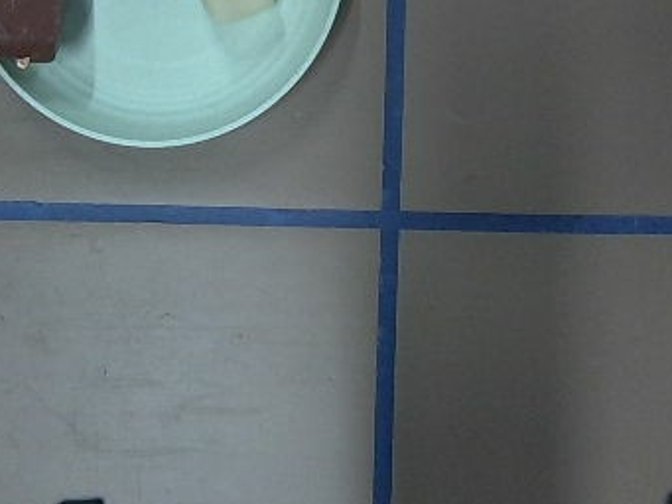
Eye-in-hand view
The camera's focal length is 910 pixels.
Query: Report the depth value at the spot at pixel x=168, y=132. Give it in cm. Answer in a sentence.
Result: Its depth is about 47.4 centimeters.
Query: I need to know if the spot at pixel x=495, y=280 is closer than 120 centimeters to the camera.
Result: Yep
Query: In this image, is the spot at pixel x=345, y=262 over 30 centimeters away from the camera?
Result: Yep
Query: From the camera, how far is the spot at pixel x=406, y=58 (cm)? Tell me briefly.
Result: About 48.1 centimeters.
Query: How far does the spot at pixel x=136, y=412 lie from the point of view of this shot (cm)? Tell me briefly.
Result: 50.0 centimeters, roughly.
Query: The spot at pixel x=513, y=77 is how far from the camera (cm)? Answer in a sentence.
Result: That's 48.2 centimeters.
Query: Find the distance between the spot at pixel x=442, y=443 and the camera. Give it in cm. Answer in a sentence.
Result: The spot at pixel x=442, y=443 sits about 50.1 centimeters away.
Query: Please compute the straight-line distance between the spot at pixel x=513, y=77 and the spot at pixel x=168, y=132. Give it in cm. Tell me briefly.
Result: 18.5 centimeters or so.
